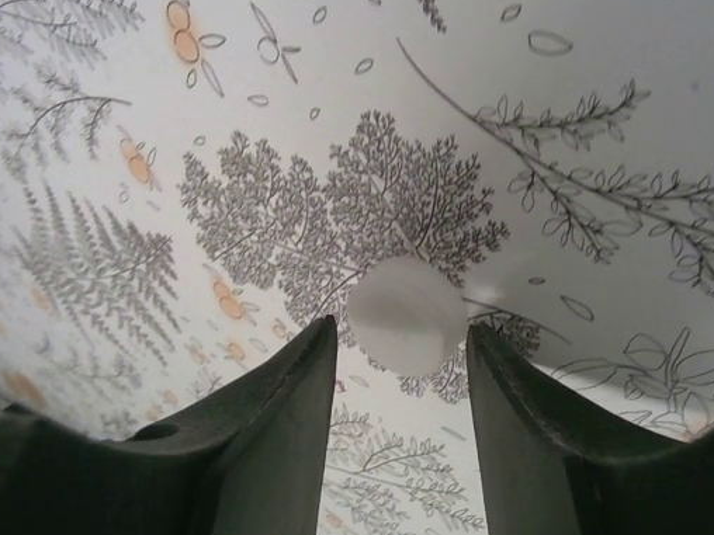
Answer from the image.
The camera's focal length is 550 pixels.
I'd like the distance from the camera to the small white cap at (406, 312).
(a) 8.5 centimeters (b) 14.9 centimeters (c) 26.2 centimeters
b
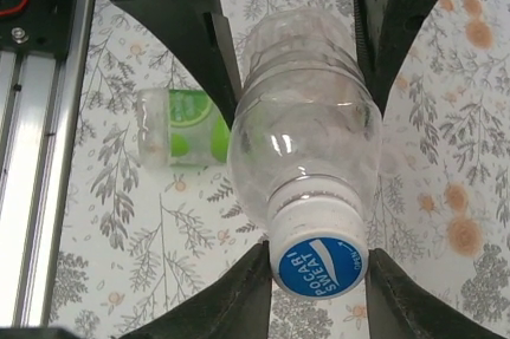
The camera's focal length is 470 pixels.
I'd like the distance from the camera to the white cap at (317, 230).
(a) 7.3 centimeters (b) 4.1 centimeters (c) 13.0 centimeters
c
